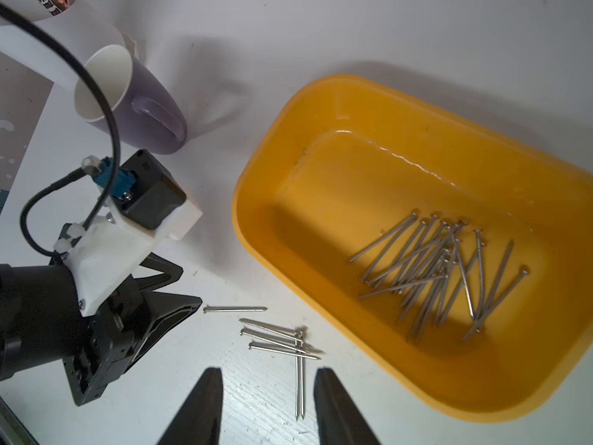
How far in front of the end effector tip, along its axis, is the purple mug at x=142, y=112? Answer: 8.8in
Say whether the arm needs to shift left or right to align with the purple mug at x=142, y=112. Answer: Left
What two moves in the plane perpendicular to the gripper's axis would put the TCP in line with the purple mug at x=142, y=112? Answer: Left: 5.0in, then up: 2.7in
